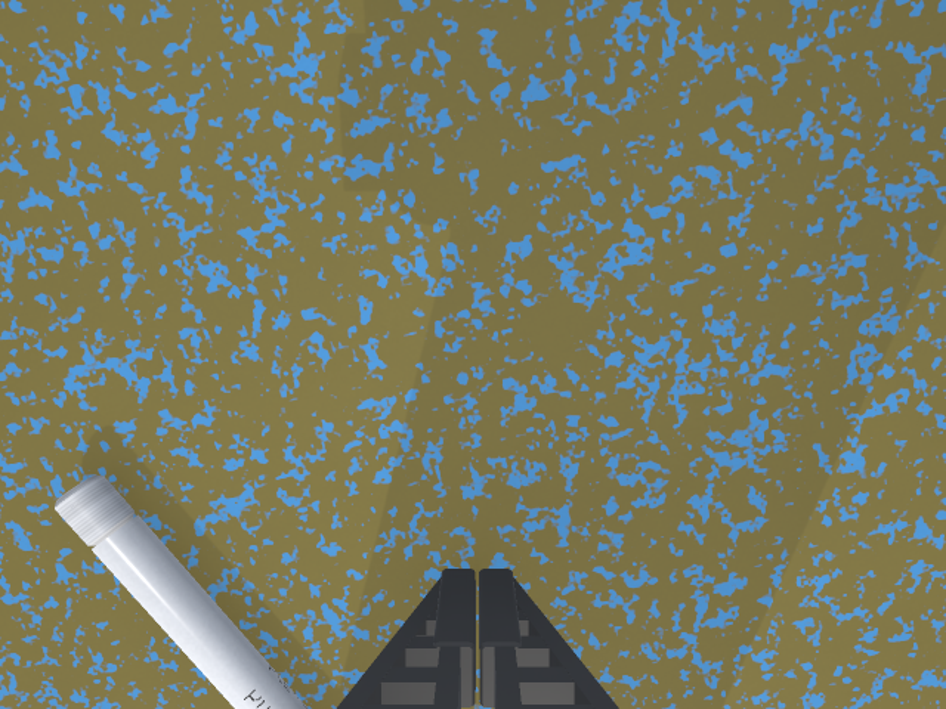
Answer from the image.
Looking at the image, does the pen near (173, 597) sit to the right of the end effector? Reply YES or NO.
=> NO.
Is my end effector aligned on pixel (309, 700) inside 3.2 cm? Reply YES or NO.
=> NO.
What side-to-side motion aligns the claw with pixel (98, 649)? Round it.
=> Left: 8 cm.
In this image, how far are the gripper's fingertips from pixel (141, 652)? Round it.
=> About 7 cm.
